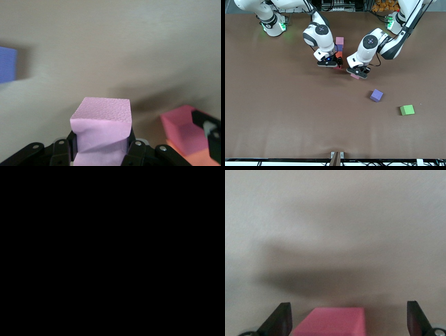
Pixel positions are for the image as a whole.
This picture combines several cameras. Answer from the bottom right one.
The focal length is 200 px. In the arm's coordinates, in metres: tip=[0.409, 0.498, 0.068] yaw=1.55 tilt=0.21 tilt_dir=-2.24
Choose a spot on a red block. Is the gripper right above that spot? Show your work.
Red block: pixel (330, 330)
Spot straight below the gripper: (363, 282)
Offset right in the picture ≈ -0.017 m
Offset up in the picture ≈ -0.021 m
Picture right, in the arm's axes = (cos(yaw), sin(yaw)) = (cos(1.55), sin(1.55)) = (0.021, 1.000)
Picture up, in the arm's axes = (-sin(yaw), cos(yaw)) = (-1.000, 0.021)
Move = offset right × picture right + offset up × picture up = -0.017 × (0.021, 1.000) + (-0.021) × (-1.000, 0.021) = (0.021, -0.017) m
Goal = tip + move = (0.409, 0.498) + (0.021, -0.017) = (0.430, 0.481) m
Length of the move = √(0.021² + (-0.017)²) = 0.027 m
Lined up (within 0.02 m)? 0.027 ≥ 0.02, so no
